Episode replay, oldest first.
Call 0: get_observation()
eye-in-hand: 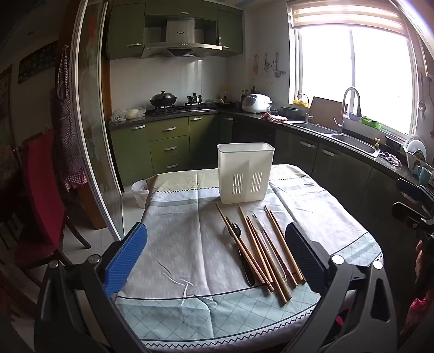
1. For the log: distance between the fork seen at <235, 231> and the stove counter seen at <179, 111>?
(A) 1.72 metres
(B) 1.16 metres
A
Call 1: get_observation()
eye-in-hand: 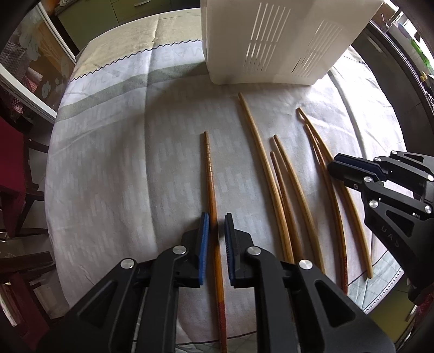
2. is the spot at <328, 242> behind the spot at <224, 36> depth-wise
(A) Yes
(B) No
A
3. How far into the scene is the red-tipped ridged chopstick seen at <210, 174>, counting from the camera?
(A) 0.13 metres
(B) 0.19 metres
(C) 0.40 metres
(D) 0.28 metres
A
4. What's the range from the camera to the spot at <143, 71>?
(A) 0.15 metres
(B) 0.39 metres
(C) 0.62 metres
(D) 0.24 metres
A
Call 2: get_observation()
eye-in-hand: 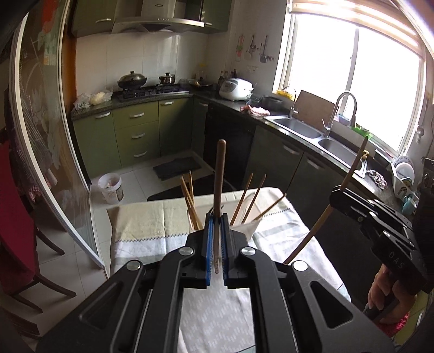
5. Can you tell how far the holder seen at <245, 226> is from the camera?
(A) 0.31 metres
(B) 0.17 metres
A
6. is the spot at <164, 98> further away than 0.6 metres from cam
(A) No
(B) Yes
B
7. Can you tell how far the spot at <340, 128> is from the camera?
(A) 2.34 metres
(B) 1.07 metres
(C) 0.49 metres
B
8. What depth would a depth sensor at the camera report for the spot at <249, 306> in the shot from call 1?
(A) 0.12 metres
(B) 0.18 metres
A
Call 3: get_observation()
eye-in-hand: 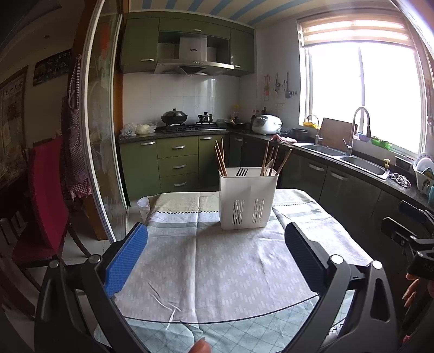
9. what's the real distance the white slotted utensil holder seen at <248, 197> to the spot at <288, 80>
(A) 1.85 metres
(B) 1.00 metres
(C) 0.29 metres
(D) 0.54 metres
A
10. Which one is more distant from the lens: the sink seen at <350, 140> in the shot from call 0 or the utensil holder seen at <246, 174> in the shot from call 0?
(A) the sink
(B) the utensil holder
A
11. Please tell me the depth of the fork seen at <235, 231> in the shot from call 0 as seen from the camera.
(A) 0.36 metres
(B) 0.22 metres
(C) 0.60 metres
A
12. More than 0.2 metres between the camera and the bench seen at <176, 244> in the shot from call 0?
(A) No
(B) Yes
B
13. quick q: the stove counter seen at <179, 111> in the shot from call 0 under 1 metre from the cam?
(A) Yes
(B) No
B
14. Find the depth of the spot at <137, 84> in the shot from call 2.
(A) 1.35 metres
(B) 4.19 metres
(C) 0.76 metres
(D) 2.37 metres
A
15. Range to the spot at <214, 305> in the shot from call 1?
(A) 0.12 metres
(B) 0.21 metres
A
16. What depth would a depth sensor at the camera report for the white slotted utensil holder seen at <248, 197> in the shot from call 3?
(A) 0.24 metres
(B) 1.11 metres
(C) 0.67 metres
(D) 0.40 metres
D
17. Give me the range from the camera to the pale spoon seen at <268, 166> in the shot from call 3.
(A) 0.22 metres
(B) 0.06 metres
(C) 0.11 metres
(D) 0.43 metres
D
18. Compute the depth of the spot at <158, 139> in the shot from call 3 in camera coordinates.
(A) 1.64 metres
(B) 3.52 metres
A
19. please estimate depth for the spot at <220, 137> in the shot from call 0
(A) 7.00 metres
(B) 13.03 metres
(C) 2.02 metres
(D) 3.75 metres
C
